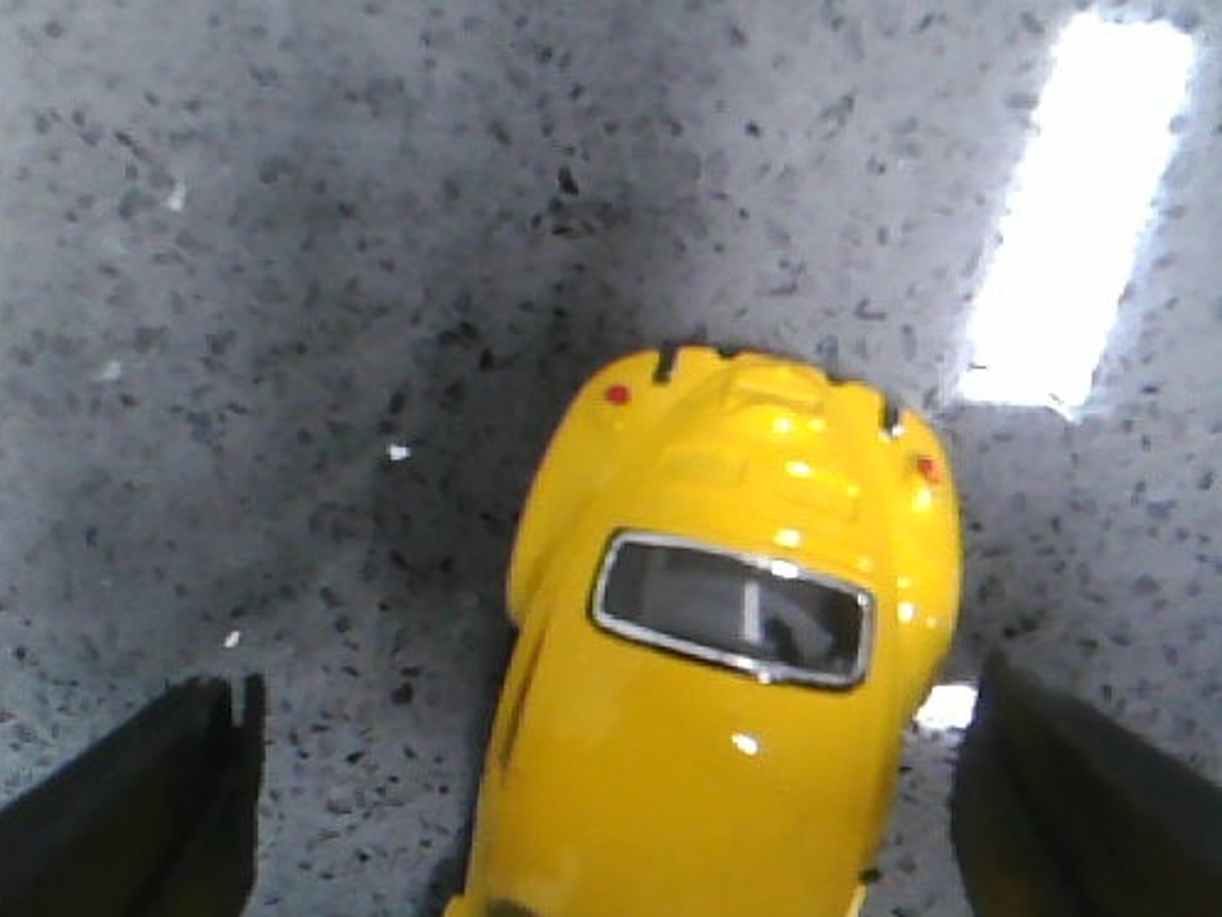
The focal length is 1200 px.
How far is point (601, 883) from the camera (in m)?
0.108
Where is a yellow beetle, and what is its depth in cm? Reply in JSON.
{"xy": [731, 593], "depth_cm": 11.0}
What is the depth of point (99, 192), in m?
0.146
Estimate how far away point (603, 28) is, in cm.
13.4
